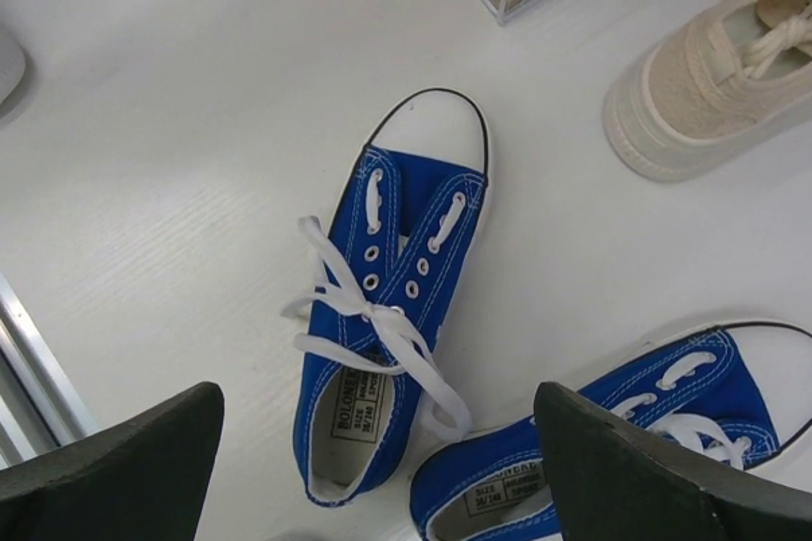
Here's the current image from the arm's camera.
Would the blue shoe at (394, 248) be close enough for the gripper fingertips to reach if they can move at most 6.6 centimeters in a straight line? Return a boolean. Answer: False
To get to the blue shoe at (394, 248), must the beige shoe at (734, 80) move right or left in the picture? Answer: Left.
On the screen, to get to the blue shoe at (394, 248), which vertical direction does the beige shoe at (734, 80) need to take? Answer: Down.
